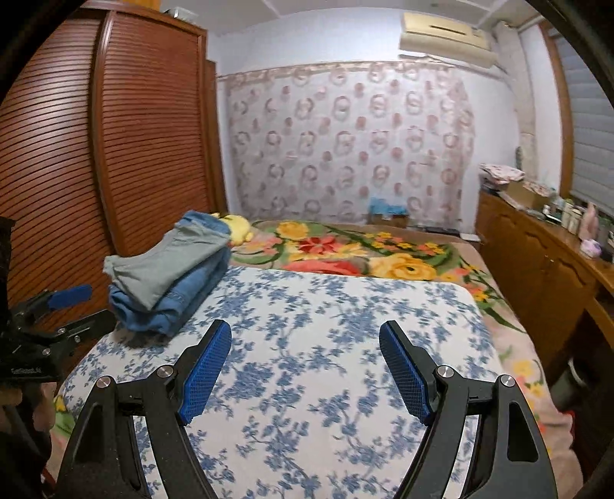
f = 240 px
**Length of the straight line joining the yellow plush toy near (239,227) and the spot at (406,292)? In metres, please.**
approximately 1.1m

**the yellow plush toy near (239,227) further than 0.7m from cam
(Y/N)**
Y

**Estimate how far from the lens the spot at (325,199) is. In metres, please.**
approximately 2.1m

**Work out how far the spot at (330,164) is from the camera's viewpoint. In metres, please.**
approximately 2.0m

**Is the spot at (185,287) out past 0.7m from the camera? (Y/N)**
N

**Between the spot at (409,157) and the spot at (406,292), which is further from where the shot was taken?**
the spot at (409,157)

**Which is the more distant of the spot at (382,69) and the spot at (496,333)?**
the spot at (382,69)

